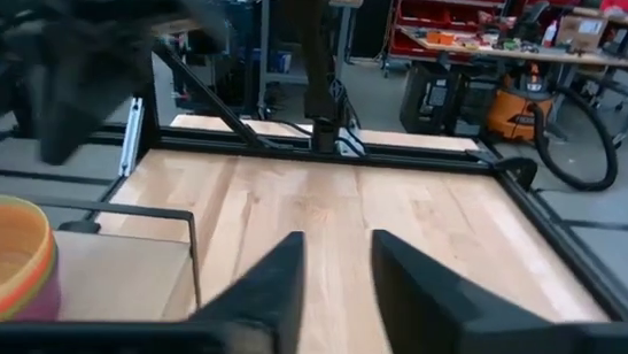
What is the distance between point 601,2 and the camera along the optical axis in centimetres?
357.5

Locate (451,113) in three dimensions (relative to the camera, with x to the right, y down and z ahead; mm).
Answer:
(1083, -501, 2978)

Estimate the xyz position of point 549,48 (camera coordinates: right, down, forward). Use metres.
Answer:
(1.934, -1.053, 3.128)

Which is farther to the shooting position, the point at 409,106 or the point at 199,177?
the point at 409,106

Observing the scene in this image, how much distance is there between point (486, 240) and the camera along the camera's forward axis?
0.604m

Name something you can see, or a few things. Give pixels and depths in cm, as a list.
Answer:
- flat pale wood shelf (119, 277): 27.4 cm

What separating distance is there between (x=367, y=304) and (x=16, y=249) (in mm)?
367

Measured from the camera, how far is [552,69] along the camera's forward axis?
312.5 centimetres

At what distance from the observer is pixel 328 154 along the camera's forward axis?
0.768 metres

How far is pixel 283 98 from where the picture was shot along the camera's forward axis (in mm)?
3436

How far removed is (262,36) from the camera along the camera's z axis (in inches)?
105.52

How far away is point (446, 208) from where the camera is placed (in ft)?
2.202

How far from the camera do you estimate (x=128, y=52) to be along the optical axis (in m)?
0.212

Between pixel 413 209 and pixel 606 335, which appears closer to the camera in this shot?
pixel 606 335

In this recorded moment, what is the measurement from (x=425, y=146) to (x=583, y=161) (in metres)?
2.789

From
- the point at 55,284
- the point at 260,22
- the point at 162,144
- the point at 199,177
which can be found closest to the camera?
the point at 55,284

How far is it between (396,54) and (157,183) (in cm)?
441.1

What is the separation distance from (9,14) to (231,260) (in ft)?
1.198
